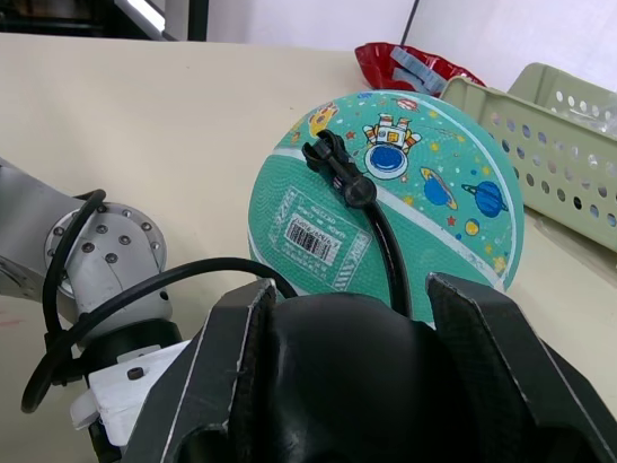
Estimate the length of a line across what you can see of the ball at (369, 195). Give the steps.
Actual size ≈ 15.1 cm
Endpoints: (260, 171), (522, 229)
Size in the image = √((522 − 260)² + (229 − 171)²) = 268 px
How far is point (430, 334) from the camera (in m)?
0.083
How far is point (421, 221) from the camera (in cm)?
21.1
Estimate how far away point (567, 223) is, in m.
0.473
